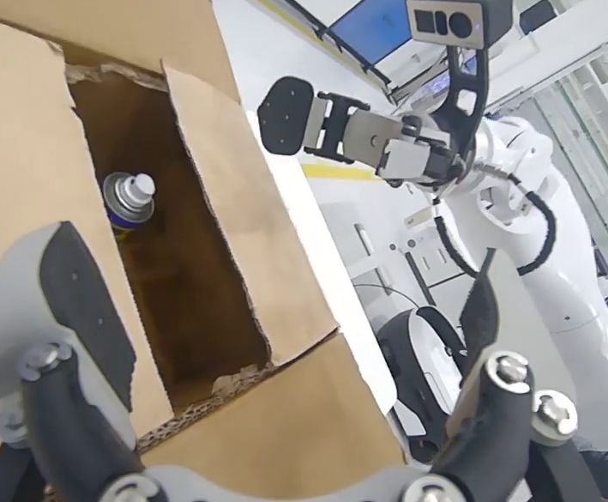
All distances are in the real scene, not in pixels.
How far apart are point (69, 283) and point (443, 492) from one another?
88mm

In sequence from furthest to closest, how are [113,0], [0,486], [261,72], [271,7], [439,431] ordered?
[271,7]
[261,72]
[439,431]
[113,0]
[0,486]

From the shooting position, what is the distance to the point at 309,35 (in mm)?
3509

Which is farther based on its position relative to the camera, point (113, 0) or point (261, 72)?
point (261, 72)

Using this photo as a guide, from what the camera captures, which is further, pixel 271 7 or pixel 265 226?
pixel 271 7

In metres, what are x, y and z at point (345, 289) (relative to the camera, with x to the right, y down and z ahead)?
(0.078, 0.072, 0.781)

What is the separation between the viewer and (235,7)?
2.475m

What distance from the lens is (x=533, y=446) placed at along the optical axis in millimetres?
82

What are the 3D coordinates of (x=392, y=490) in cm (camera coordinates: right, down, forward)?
(1.3, 3.6, 6.3)

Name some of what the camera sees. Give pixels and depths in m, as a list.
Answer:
- spray can (128, 199): 0.289 m

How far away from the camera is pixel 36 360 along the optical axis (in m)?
0.076

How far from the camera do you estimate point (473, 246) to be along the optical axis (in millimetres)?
385

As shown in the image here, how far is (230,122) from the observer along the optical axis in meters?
0.362

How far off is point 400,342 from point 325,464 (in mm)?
1723

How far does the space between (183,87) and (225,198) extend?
0.103 m

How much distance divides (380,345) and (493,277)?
1.959 meters

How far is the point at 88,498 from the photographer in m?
0.064

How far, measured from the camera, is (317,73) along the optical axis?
3.345m
